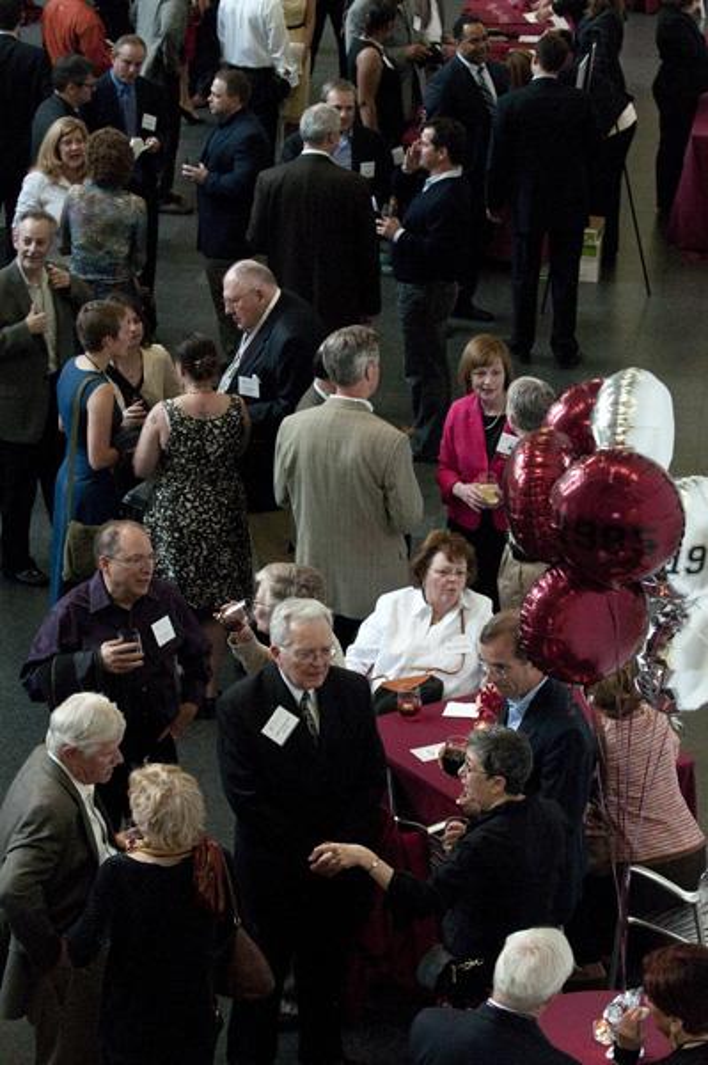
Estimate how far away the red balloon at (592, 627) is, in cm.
726.6
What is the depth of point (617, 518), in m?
6.73
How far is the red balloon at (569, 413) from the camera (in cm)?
794.3
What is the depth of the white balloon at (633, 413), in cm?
743.2
